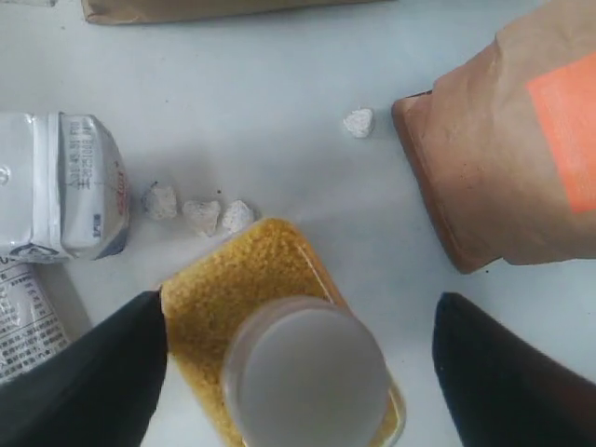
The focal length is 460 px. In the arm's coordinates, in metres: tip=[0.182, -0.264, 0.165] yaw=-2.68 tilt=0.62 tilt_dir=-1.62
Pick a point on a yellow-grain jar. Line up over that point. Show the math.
Yellow-grain jar: at (279, 279)
Where the gripper would land: (302, 325)
Gap right in the picture ≈ -0.004 m
Gap up in the picture ≈ 0.011 m
Picture right, in the arm's axes = (cos(yaw), sin(yaw)) = (cos(-2.68), sin(-2.68)) = (-0.895, -0.445)
Picture up, in the arm's axes = (-sin(yaw), cos(yaw)) = (0.445, -0.895)
Move = gap right × picture right + gap up × picture up = -0.004 × (-0.895, -0.445) + 0.011 × (0.445, -0.895) = (0.008, -0.008) m
New position = tip + move = (0.182, -0.264) + (0.008, -0.008) = (0.190, -0.272) m
Distance to move = √(0.008² + (-0.008)²) = 0.011 m
Lined up before the move (within 0.02 m)? 0.011 < 0.02, so yes
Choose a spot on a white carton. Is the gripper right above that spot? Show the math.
White carton: at (60, 185)
Where the gripper would land: (302, 325)
Gap right in the picture ≈ -0.065 m
Gap up in the picture ≈ 0.041 m
Picture right, in the arm's axes = (cos(yaw), sin(yaw)) = (cos(-2.68), sin(-2.68)) = (-0.895, -0.445)
Picture up, in the arm's axes = (-sin(yaw), cos(yaw)) = (0.445, -0.895)
Move = gap right × picture right + gap up × picture up = -0.065 × (-0.895, -0.445) + 0.041 × (0.445, -0.895) = (0.076, -0.008) m
New position = tip + move = (0.182, -0.264) + (0.076, -0.008) = (0.258, -0.272) m
Distance to move = √(0.076² + (-0.008)²) = 0.076 m
Lined up (within 0.02 m)? 0.076 ≥ 0.02, so no
